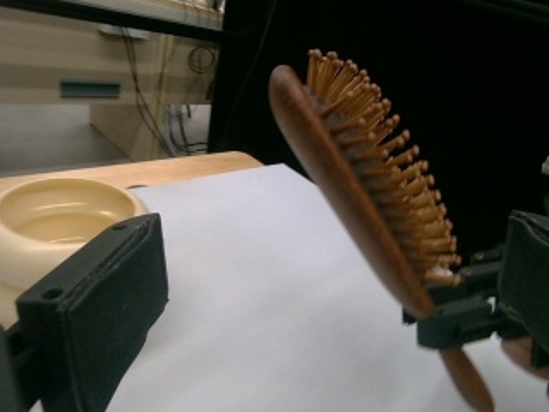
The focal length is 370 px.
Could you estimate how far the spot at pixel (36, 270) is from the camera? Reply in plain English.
Estimated at 0.21 metres.

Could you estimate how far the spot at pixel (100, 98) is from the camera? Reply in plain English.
Estimated at 1.44 metres.

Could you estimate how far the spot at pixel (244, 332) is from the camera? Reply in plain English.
Estimated at 0.32 metres.

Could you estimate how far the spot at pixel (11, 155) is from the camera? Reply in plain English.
Estimated at 1.56 metres.

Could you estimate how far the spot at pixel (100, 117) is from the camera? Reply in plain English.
Estimated at 1.92 metres.

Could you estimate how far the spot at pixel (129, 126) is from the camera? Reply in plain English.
Estimated at 1.73 metres.

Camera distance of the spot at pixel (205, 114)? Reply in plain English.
The spot at pixel (205, 114) sits about 2.15 metres away.

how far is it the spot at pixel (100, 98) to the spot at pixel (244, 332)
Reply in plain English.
Approximately 1.39 metres.

